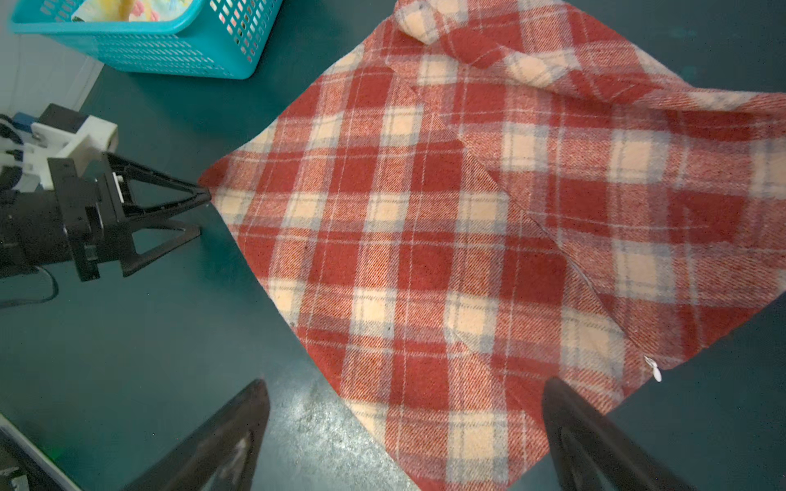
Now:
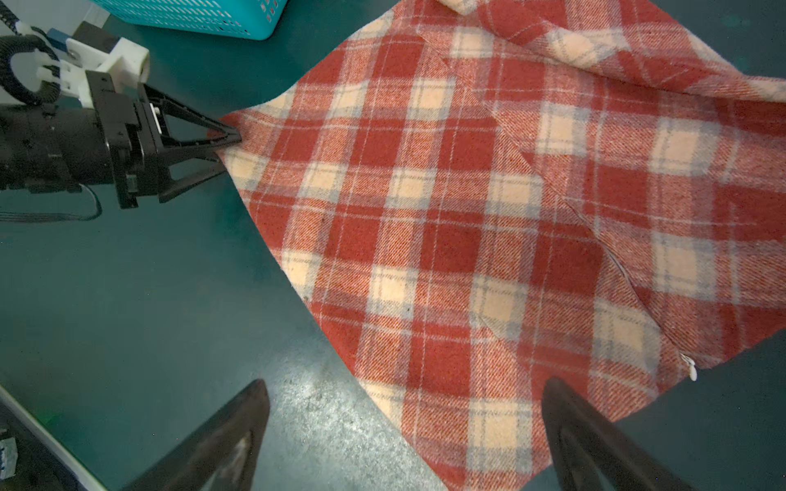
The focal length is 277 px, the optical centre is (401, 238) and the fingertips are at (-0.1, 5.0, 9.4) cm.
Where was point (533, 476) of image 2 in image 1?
[509, 484]
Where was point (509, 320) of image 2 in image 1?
[482, 334]
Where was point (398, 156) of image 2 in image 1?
[374, 181]
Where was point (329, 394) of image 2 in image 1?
[319, 414]
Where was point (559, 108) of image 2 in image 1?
[519, 127]
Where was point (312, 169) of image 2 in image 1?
[294, 200]
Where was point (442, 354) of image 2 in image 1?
[422, 370]
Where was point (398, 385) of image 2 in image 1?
[381, 403]
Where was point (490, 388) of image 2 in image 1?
[467, 400]
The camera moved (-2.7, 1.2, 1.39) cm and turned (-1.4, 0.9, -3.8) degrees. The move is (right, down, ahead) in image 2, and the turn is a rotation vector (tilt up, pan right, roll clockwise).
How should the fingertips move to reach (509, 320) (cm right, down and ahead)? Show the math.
In image 1: (482, 334)
Lens distortion: small
Corrected for the turn = (482, 334) rotated by (1.4, -0.9, 3.8) degrees = (470, 331)
Parallax in x = 470 − 509 = -39 px
Pixels from centre = 470 − 401 = 69 px
Depth = (focal length × move right − pixels from centre × move ahead) / parallax = (277 × (-2.7) − 69 × 1.39) / (-39) = (-747.9 − 95.91) / (-39) = -843.81 / (-39) = 21.6 cm
Right of the camera ≈ 8.4 cm
Down from the camera ≈ 6.1 cm
Offset = (right, down, depth) − fingertips = (8.4, 6.1, 21.6) − (-0.1, 5.0, 9.4) = (8.5, 1.1, 12.2) cm
Between the fingers? no
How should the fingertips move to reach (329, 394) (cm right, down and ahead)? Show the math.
In image 1: (319, 414)
Lens distortion: small
Corrected for the turn = (319, 414) rotated by (1.4, -0.9, 3.8) degrees = (304, 400)
Parallax in x = 304 − 329 = -25 px
Pixels from centre = 304 − 401 = -97 px
Depth = (focal length × move right − pixels from centre × move ahead) / parallax = (277 × (-2.7) − (-97) × 1.39) / (-25) = (-747.9 − (-134.83)) / (-25) = -613.07 / (-25) = 24.5 cm
Right of the camera ≈ -6.5 cm
Down from the camera ≈ 13.0 cm
Offset = (right, down, depth) − fingertips = (-6.5, 13.0, 24.5) − (-0.1, 5.0, 9.4) = (-6.4, 8.0, 15.1) cm
Between the fingers? no
